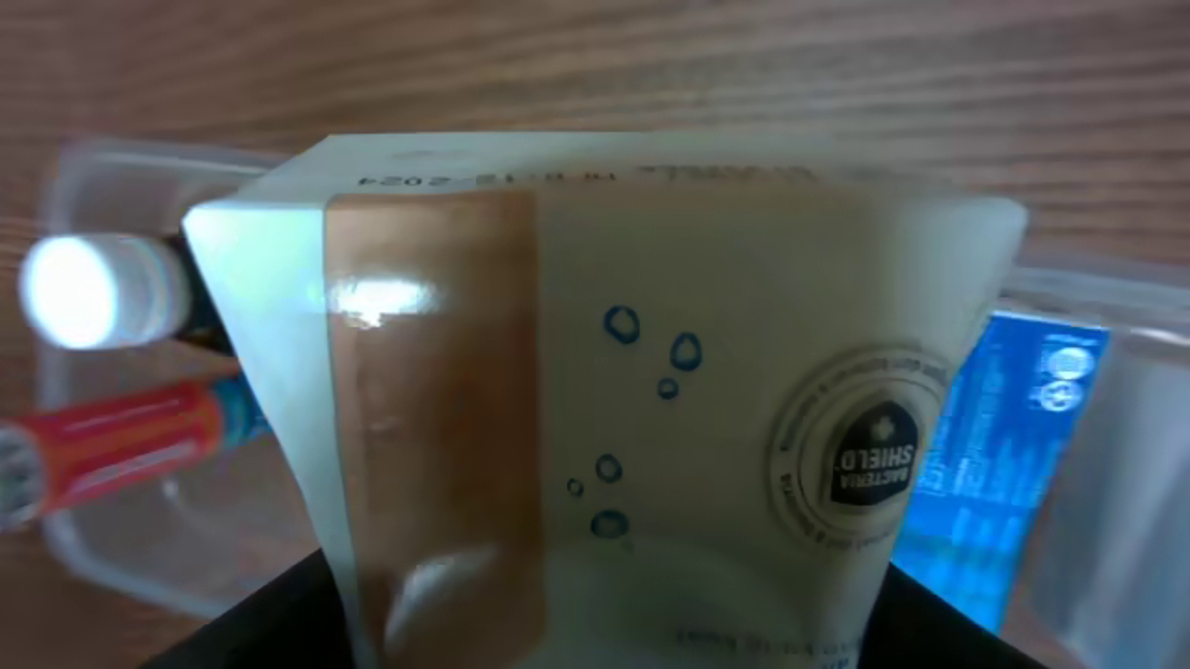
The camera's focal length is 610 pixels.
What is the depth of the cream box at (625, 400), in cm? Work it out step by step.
Physical size ~ 7.6 cm
Edges: (259, 400), (943, 400)
Size in the image = 943 - 259 = 684 px
Distance = focal length * physical size / size in the image = 610 * 7.6 / 684 = 6.8 cm
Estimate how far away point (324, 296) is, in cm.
6.3
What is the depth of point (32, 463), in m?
0.148
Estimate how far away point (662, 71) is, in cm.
22.5
